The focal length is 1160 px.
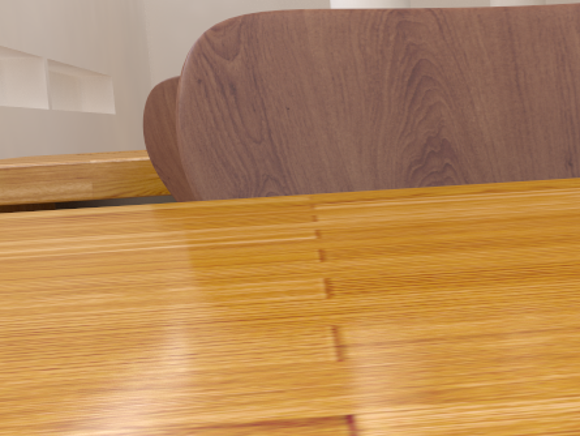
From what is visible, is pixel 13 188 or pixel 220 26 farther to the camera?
pixel 13 188

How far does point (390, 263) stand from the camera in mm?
216

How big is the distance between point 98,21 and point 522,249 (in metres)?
7.94

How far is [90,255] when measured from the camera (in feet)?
0.89

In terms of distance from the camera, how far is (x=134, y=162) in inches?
58.4

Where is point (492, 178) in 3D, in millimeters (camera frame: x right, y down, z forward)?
(107, -21, 608)

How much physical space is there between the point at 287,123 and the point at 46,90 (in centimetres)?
571

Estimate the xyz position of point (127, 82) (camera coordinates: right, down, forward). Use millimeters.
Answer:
(-1211, -1009, 9052)

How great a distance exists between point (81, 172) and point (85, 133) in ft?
18.8

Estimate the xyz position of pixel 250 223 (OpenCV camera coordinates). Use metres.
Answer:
(-0.01, 0.00, 0.33)

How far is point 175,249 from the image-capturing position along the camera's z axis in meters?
0.27

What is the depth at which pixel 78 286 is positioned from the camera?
0.70 feet

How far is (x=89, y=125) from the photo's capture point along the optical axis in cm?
728

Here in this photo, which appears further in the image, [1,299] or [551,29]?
[551,29]

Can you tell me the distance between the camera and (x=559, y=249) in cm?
22

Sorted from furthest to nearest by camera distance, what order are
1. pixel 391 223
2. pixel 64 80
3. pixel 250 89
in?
pixel 64 80 > pixel 250 89 > pixel 391 223

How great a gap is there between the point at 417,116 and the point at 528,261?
41 centimetres

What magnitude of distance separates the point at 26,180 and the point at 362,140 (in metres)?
0.95

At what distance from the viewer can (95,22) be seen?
784 cm

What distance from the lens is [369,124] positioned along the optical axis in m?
0.60

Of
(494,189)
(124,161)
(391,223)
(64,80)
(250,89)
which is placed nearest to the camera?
(391,223)

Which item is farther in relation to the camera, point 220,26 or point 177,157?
point 177,157

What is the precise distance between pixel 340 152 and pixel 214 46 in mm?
82
